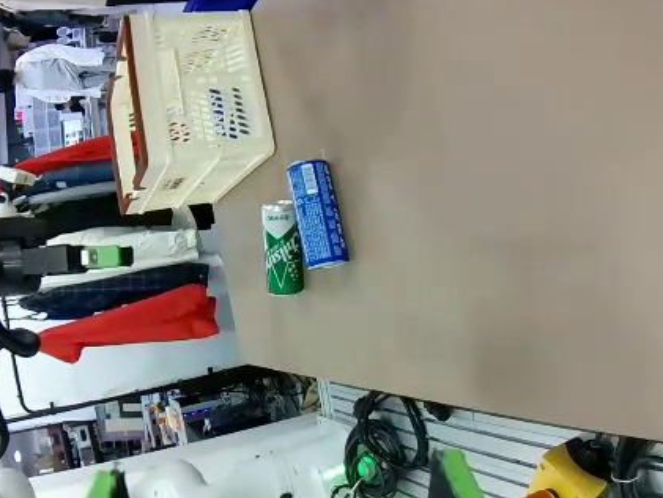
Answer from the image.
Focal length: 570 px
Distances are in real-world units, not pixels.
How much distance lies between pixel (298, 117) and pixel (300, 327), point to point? 0.324 meters.
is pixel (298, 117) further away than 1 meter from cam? No.
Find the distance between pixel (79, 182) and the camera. 2.053 meters.
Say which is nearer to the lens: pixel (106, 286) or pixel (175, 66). Pixel (175, 66).
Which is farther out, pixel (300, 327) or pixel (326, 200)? Pixel (300, 327).
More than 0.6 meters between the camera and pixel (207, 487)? Yes.
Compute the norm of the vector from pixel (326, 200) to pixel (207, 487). 0.555 meters.
